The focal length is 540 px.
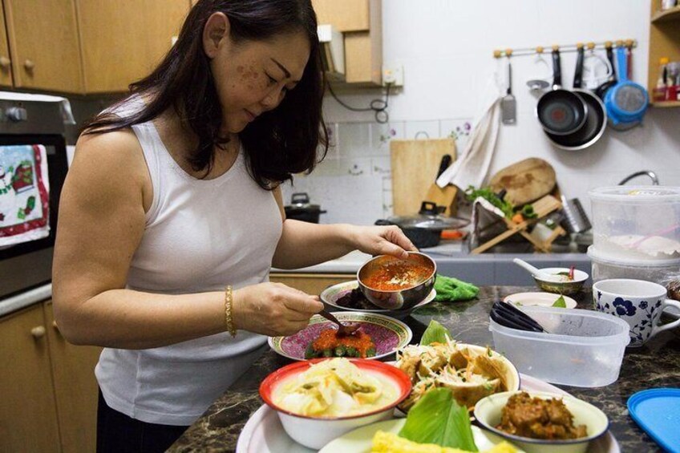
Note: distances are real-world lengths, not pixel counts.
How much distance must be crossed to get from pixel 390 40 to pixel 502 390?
2.24 m

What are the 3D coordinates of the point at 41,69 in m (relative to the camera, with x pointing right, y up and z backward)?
(-1.28, 0.67, -2.33)

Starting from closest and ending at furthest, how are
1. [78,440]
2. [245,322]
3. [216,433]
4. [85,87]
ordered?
[216,433]
[245,322]
[78,440]
[85,87]

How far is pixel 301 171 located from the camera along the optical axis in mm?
1327

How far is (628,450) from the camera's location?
0.71m

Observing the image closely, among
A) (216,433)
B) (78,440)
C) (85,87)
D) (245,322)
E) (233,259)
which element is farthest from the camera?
(85,87)

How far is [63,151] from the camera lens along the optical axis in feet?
7.21

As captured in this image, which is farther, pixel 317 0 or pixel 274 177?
pixel 317 0

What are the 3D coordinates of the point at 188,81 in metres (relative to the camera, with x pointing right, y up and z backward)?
(-0.28, 0.27, -1.01)

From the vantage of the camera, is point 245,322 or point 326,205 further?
point 326,205

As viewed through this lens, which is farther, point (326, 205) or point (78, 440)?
point (326, 205)

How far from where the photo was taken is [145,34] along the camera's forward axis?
256 cm

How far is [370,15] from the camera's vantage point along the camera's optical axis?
2496mm

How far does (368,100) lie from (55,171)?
147 centimetres

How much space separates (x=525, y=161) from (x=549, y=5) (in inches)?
28.4

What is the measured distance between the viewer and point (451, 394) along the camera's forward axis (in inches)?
26.5

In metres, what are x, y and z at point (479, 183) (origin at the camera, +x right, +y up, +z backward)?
(0.67, 0.21, -2.63)

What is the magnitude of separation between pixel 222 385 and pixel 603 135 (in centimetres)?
214

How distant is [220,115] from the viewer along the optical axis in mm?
1077

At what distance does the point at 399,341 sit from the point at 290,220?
521 millimetres

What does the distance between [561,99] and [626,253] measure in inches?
60.8

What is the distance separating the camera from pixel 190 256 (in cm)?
104

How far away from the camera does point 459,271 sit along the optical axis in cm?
217
